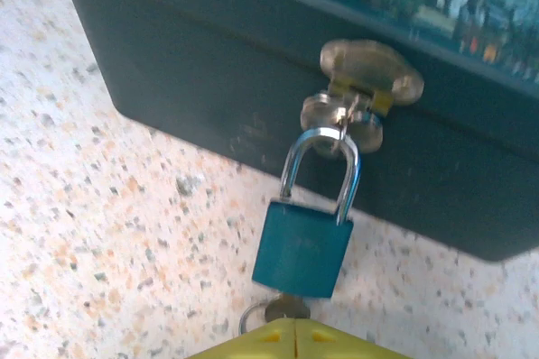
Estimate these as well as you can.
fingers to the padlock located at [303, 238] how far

2.6 cm

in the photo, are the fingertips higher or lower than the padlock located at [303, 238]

lower

